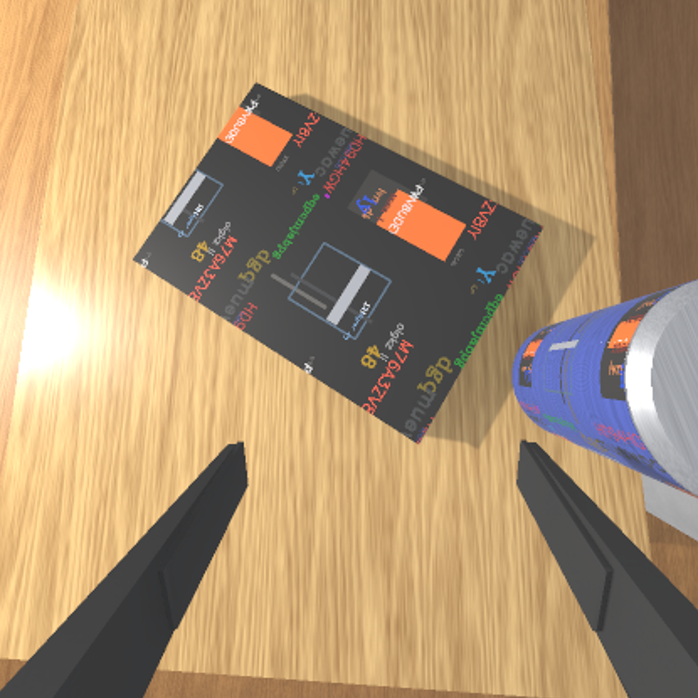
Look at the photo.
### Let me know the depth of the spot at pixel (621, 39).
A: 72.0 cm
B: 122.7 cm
A

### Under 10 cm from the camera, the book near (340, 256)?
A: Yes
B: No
B

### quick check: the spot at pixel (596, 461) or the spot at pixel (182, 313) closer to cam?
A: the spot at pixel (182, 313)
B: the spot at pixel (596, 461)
B

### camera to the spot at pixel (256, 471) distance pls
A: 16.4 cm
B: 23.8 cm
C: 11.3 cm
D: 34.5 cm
B

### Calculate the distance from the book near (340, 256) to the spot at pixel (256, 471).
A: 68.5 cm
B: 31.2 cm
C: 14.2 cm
C

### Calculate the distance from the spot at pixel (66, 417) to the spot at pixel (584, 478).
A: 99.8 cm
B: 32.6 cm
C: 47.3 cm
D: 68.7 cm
B

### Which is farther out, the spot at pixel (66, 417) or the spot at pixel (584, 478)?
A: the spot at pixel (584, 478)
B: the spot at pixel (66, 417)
B

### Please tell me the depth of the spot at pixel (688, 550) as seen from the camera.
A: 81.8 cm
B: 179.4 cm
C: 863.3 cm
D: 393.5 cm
A

